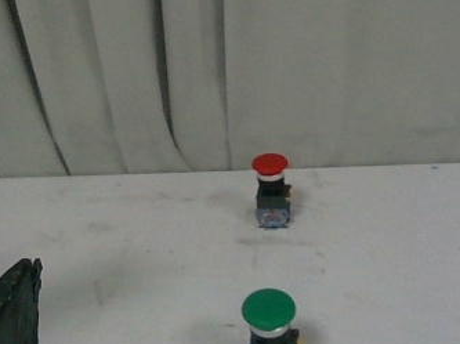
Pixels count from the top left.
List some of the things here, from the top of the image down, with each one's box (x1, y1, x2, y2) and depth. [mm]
red push button: [251, 153, 289, 177]; 577 mm
green push button: [242, 289, 296, 332]; 384 mm

